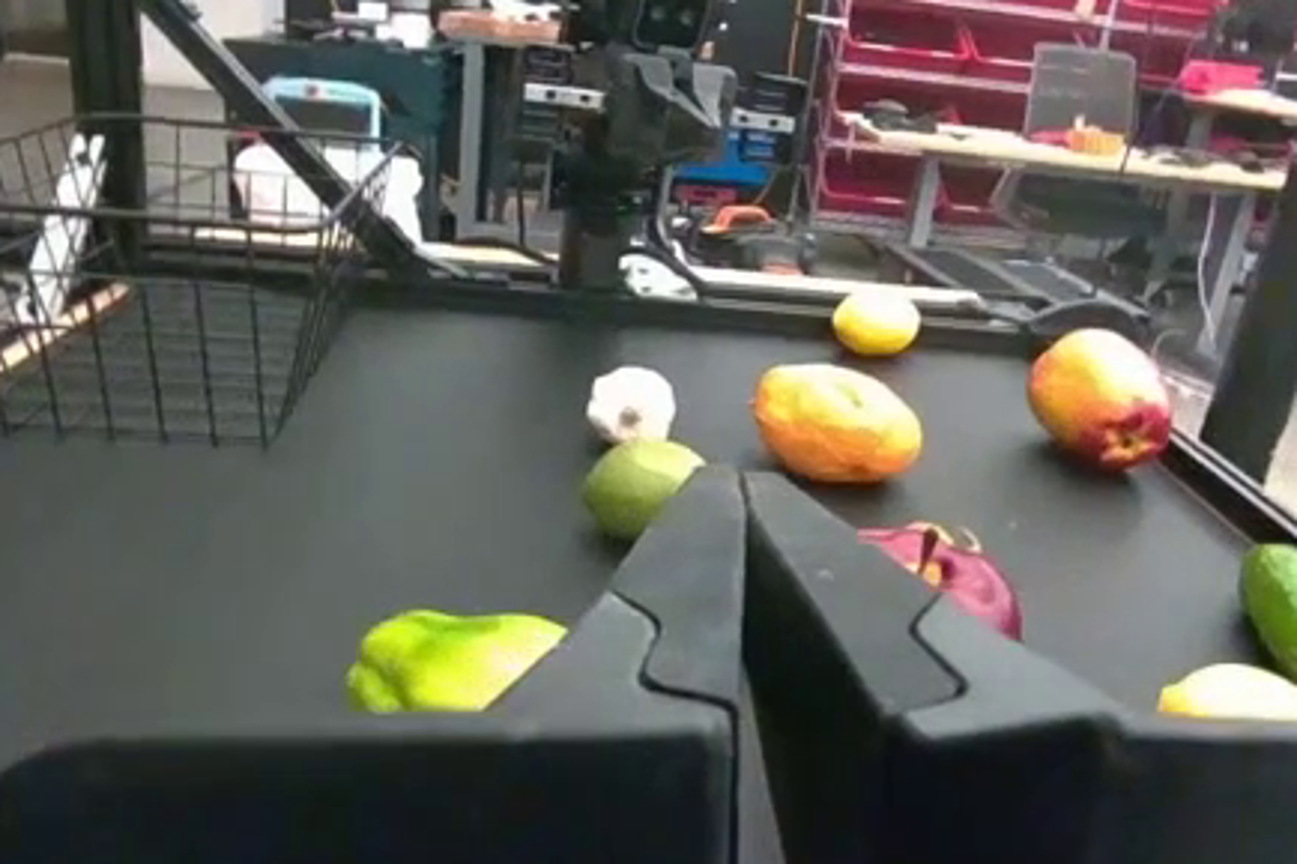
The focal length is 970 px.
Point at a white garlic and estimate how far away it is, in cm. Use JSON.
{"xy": [632, 396], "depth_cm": 53.1}
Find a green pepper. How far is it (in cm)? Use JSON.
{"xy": [440, 659], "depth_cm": 28.2}
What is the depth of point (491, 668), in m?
0.273
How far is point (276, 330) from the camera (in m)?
0.654
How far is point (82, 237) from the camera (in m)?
0.674
